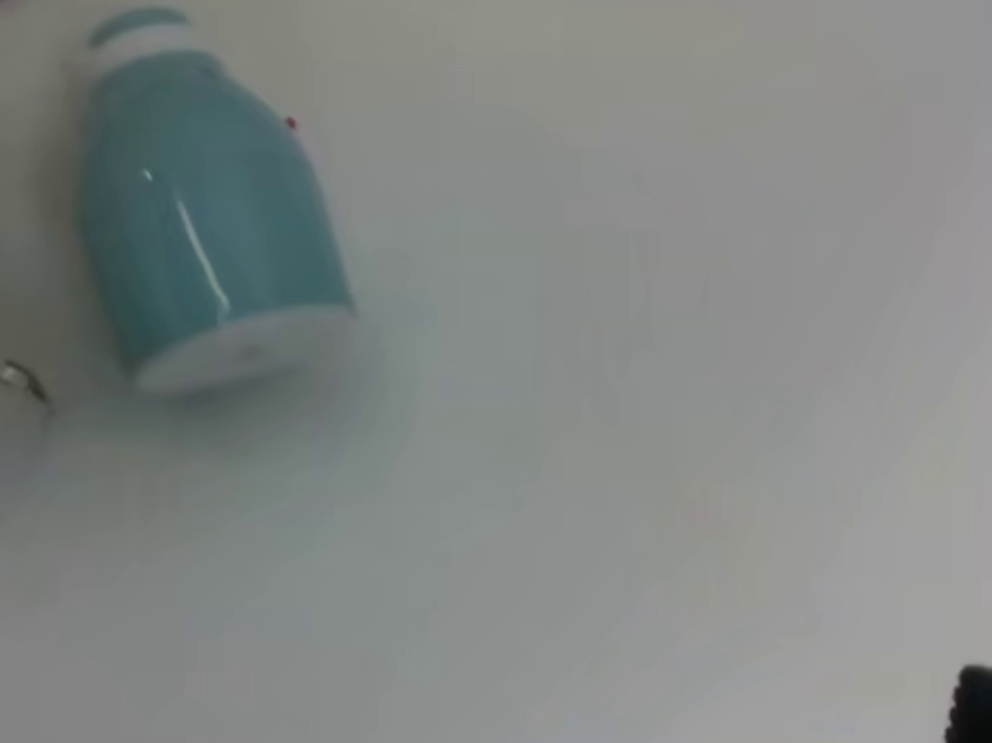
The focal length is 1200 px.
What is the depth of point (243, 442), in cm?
36.5
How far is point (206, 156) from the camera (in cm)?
28.8
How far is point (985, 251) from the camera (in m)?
0.396
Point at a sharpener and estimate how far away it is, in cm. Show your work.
Location: (204, 223)
Edge pixels: (78, 217), (303, 149)
Size in the image = sqrt((303 - 78)^2 + (217 - 149)^2) = 235 px
True size ≈ 5.9 cm
Distance = focal length * true size / size in the image = 1200 * 5.9 / 235 = 30.1 cm
